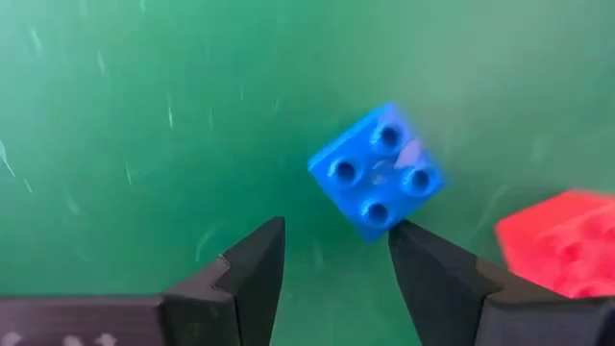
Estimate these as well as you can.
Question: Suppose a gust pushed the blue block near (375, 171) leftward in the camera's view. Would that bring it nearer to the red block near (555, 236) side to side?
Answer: no

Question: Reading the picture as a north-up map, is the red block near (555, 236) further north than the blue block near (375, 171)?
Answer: no

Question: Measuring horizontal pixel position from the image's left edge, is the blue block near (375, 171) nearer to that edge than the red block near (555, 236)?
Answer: yes

